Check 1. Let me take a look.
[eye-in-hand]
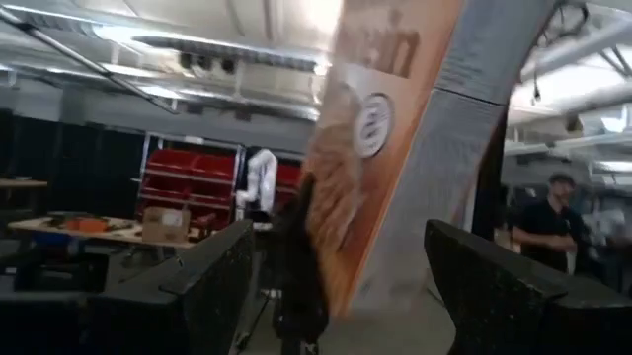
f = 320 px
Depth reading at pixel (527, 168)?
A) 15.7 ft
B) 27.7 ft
A
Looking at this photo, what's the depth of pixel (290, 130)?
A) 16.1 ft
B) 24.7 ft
A
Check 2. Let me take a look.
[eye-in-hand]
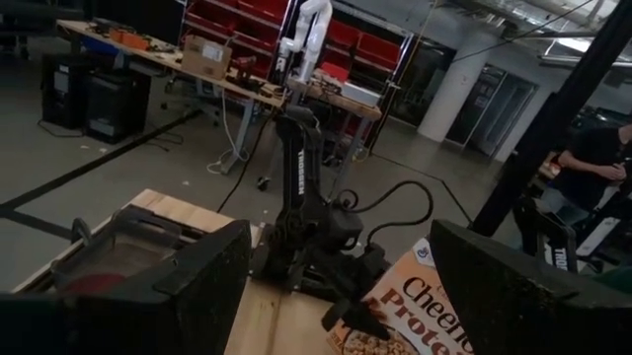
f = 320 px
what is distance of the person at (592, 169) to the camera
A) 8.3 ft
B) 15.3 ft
A
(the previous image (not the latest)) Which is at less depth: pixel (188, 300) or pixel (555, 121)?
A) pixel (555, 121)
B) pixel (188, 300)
B
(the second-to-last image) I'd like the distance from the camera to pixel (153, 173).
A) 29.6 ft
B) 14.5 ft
B
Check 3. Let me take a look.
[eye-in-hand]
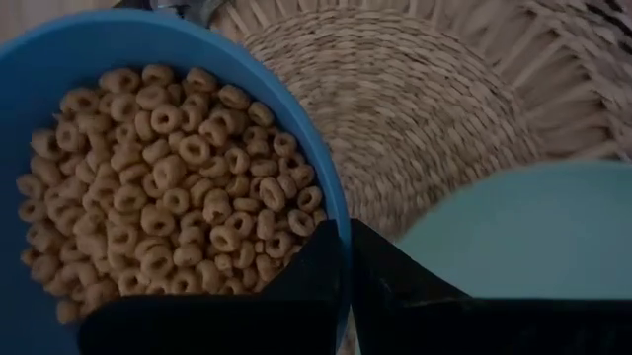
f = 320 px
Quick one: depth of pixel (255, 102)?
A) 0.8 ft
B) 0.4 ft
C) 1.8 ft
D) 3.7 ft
B
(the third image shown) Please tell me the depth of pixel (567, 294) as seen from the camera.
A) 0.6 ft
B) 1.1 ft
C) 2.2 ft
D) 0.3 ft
A
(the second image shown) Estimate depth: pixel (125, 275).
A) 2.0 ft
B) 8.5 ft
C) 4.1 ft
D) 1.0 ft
A
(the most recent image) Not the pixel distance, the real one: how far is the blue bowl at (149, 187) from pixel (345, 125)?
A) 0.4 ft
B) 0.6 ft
A
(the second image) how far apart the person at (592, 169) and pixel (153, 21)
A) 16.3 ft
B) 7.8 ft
A
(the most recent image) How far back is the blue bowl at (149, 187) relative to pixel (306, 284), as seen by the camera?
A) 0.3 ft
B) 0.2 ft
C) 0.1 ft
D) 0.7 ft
B
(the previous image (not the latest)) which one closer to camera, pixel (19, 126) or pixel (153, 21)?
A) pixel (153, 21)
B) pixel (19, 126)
B
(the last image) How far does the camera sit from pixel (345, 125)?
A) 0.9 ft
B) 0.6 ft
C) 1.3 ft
B
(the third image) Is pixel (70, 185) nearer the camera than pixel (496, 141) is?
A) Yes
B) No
A
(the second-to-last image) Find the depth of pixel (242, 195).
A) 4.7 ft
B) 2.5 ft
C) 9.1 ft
C
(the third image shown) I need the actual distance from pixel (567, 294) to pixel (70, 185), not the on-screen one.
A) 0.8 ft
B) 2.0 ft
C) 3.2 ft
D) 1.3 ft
A
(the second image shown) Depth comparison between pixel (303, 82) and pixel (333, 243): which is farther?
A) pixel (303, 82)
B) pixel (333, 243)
A
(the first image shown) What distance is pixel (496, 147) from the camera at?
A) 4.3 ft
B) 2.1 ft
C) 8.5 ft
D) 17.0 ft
B
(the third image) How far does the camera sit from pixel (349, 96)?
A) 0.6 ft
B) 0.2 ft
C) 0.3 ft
A
